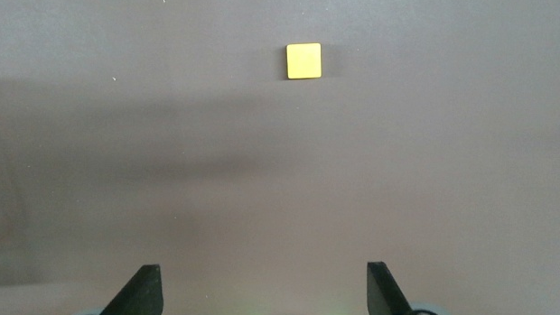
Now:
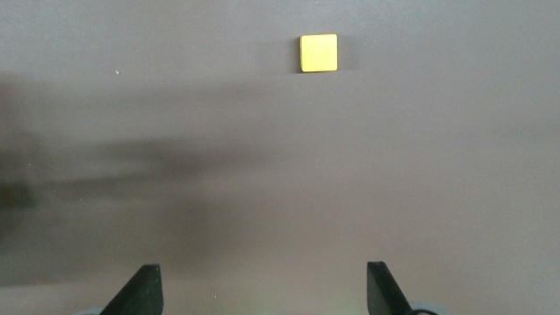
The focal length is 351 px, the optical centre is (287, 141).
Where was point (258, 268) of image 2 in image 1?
[249, 269]
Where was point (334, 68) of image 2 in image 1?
[318, 75]
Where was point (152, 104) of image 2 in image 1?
[146, 109]
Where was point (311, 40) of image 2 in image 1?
[296, 48]
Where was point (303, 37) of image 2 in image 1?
[289, 46]
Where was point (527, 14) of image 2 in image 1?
[501, 25]
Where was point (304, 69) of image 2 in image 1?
[290, 76]
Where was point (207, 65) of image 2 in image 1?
[199, 72]
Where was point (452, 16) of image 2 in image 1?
[431, 26]
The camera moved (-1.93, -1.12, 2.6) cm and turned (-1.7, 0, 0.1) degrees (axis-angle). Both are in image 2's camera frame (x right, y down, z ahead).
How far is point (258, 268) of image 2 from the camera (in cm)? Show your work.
Same point in image 1: (249, 269)
Lens distortion: small
Without the rotation = (249, 269) rotated by (1.7, 0, -0.1) degrees = (250, 257)
Shift in y = 257 - 268 = -11 px
Pixels from centre = 257 - 141 = 116 px
Depth = (focal length * move down - pixels from centre * move ahead) / shift = (351 * (-1.12) - 116 * 2.6) / (-11) = (-393.12 - 301.6) / (-11) = -694.72 / (-11) = 63.2 cm
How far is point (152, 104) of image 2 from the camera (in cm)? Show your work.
Same point in image 1: (146, 109)
Lens distortion: small
Without the rotation = (146, 109) rotated by (1.7, 0, -0.1) degrees = (145, 99)
Shift in x = 145 - 152 = -7 px, too small to triangulate
Estimated depth ~ 55.2 cm
